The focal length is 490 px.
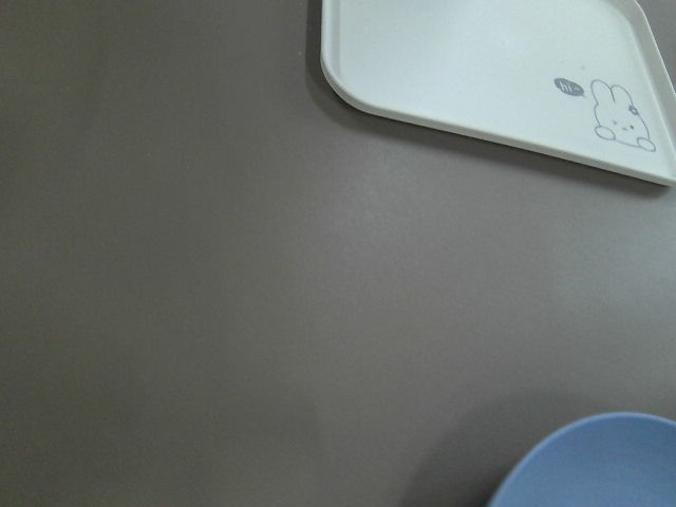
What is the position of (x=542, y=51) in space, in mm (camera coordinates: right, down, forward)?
(163, -164, 392)

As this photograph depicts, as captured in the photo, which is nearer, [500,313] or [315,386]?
[315,386]

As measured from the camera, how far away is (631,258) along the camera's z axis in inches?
12.94

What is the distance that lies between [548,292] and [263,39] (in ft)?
0.76

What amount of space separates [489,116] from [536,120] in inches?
1.58

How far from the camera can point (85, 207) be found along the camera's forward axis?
0.740ft

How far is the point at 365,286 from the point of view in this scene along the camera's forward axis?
25.5cm

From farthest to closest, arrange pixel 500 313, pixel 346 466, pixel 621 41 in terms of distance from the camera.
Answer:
pixel 621 41 → pixel 500 313 → pixel 346 466

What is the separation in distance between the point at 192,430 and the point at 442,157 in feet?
0.70

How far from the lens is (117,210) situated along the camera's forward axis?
0.754 feet

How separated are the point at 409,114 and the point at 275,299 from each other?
14.6cm

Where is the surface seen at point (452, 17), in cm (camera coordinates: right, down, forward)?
(8.6, -18.1, 37.2)

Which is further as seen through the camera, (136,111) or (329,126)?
(329,126)

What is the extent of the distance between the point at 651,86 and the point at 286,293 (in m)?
0.39

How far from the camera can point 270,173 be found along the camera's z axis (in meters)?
0.27

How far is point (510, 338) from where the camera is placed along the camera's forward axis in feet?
0.89

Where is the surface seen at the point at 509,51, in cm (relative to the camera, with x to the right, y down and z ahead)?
(13.2, -15.8, 37.8)

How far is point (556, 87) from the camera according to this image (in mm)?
378

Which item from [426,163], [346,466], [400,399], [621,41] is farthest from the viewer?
[621,41]

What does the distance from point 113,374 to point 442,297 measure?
0.542ft

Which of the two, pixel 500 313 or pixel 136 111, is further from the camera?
pixel 500 313

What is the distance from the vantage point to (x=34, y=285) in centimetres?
20.6

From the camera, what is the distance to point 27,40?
25.1cm
